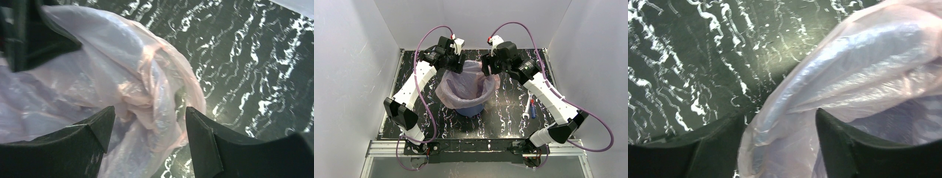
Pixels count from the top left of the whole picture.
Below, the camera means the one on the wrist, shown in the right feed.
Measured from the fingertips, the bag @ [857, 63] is 76 millimetres away.
